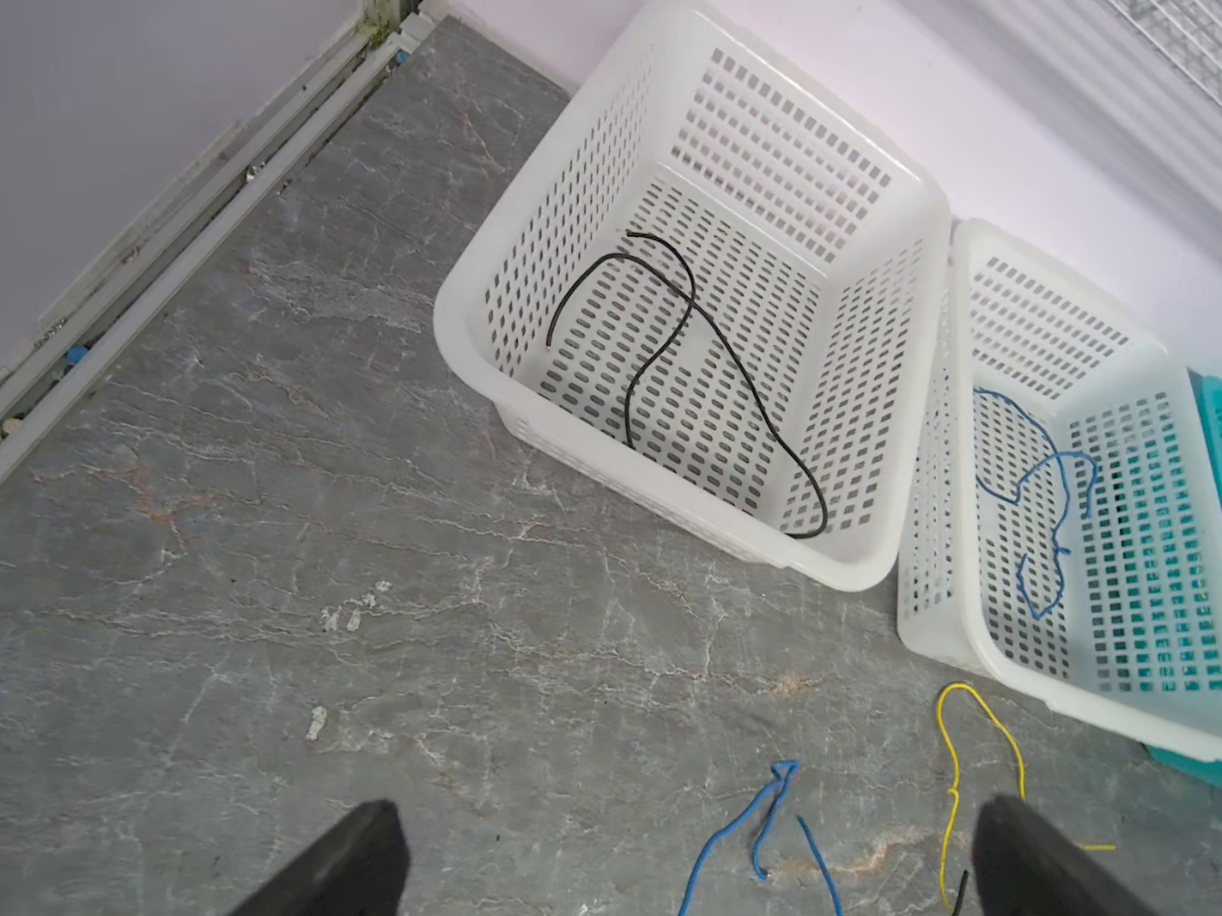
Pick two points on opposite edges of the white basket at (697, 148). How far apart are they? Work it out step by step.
Real size ~ 26.5 cm
Edge pixels: (526, 165), (919, 426)
Size in the image = sqrt((919 - 526)**2 + (426 - 165)**2) = 472 px
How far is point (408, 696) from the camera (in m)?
0.303
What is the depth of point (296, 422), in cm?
32.4
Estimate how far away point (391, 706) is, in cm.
29.8
